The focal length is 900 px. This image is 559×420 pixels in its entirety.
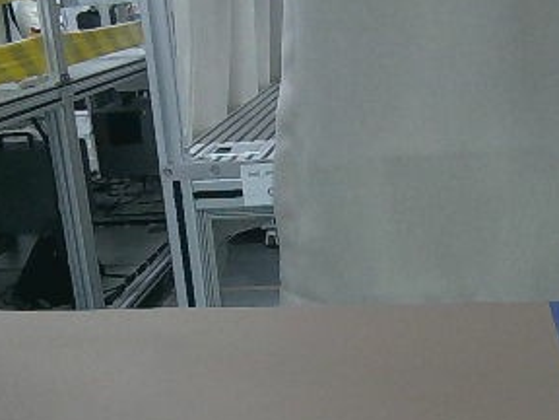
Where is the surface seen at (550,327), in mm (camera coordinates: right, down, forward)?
(142, 62, 467)

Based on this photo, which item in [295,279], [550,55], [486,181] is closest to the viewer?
[550,55]

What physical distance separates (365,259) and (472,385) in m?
0.703

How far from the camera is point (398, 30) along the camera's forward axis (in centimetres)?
104.6

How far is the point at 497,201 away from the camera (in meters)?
1.067

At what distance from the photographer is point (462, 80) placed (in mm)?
1043

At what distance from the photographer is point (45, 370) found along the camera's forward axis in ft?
1.562

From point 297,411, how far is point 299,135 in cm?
70.5

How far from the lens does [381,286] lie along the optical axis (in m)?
1.122

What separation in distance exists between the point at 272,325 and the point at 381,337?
2.60 inches

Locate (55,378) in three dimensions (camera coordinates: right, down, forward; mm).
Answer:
(-116, 87, 464)

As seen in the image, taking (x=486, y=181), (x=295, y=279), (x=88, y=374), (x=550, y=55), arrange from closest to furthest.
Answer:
(x=88, y=374) → (x=550, y=55) → (x=486, y=181) → (x=295, y=279)

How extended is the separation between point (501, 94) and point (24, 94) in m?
1.364

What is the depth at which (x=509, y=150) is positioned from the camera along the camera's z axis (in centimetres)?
104.5

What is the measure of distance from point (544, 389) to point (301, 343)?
0.442ft

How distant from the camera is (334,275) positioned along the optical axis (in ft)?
3.678

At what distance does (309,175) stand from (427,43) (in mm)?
206

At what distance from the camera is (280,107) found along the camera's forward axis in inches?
43.61

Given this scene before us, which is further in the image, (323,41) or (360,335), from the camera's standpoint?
(323,41)

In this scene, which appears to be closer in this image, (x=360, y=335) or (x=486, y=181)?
(x=360, y=335)

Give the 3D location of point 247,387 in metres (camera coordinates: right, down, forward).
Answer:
(-0.016, 0.086, 0.433)

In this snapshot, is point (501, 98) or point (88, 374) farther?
point (501, 98)

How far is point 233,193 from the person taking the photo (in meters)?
1.151
